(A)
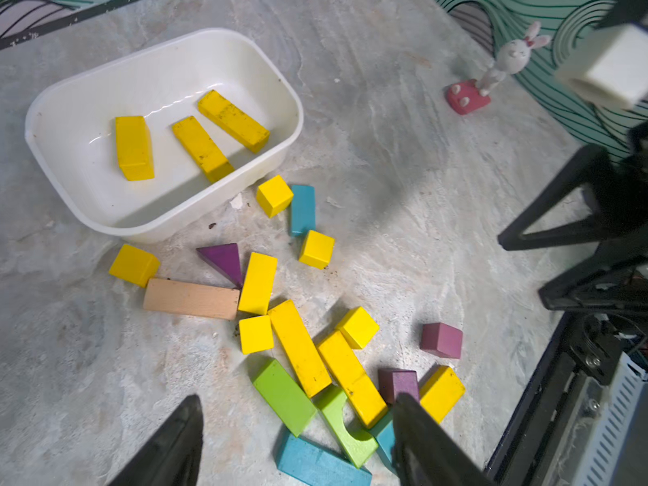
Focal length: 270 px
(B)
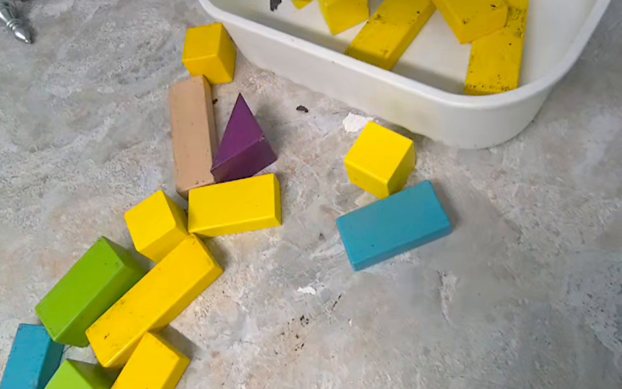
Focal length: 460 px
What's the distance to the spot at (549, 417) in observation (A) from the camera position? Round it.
36cm
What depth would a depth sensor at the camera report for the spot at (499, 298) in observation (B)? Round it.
26cm
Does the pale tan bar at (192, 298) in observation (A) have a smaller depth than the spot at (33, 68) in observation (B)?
yep
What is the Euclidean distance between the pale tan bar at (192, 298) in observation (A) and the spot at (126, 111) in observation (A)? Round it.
22cm
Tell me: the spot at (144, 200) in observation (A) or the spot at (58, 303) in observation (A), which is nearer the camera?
the spot at (58, 303) in observation (A)
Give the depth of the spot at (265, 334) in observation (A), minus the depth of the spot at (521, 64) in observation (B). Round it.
-6cm
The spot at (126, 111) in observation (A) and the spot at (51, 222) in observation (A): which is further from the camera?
the spot at (126, 111) in observation (A)
